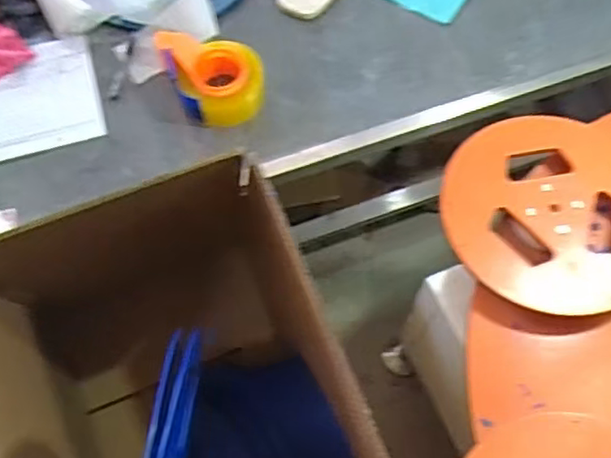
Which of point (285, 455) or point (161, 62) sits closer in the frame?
point (285, 455)

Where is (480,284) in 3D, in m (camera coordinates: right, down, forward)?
(0.215, 0.068, 0.781)

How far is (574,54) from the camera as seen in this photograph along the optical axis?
40.57 inches

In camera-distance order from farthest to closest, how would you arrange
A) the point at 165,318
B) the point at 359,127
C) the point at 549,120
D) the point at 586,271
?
1. the point at 165,318
2. the point at 359,127
3. the point at 549,120
4. the point at 586,271

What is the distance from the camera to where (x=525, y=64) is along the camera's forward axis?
103.7cm

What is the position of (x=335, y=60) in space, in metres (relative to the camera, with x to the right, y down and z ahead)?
(0.047, -0.263, 0.994)

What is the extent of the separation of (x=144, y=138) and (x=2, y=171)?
0.683 ft

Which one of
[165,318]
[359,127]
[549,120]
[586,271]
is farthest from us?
[165,318]

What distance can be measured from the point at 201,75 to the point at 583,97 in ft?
3.06

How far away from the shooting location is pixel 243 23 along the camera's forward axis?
1.04 metres

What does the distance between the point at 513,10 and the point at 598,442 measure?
0.71 metres

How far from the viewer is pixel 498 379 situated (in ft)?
2.42

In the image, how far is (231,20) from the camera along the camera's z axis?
1.05 m

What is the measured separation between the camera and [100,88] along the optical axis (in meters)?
1.01

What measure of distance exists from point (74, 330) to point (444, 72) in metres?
0.74

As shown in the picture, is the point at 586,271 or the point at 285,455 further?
the point at 285,455

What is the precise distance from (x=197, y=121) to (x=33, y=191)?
0.853ft

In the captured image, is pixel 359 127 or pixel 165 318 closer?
pixel 359 127

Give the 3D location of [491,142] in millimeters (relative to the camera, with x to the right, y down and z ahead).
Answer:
(248, -115, 850)

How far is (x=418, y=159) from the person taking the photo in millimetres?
1416

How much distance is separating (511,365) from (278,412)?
343mm

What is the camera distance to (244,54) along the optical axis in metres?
0.98

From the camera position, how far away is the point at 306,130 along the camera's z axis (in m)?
0.98
